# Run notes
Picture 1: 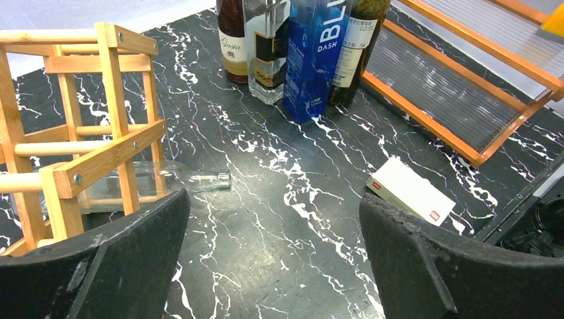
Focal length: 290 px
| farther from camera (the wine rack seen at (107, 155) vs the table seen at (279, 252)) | The table |
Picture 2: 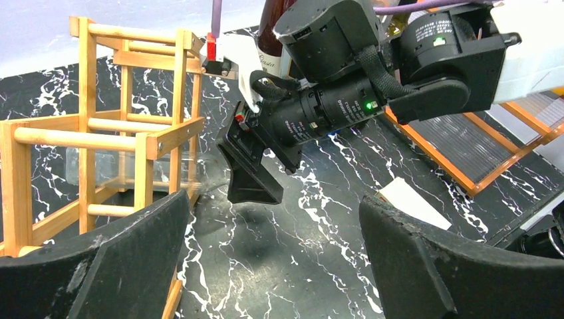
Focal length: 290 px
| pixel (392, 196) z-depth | 47.3 cm |
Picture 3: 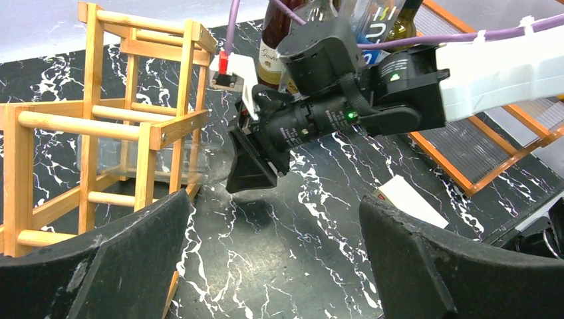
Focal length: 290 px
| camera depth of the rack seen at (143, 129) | 23.3 cm |
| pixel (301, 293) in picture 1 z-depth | 37.2 cm |
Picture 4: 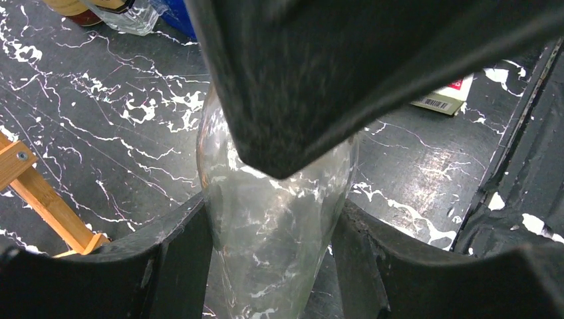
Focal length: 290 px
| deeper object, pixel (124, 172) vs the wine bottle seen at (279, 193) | Pixel (124, 172) |
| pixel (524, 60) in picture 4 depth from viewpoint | 25.3 cm |
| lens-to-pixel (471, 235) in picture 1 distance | 42.1 cm |
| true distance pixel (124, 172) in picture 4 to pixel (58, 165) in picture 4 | 8.5 cm |
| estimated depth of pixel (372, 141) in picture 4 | 26.2 cm |
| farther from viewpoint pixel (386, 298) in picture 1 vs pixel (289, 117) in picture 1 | Pixel (289, 117) in picture 1 |
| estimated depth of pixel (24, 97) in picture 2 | 53.6 cm |
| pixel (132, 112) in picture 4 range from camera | 31.6 cm |
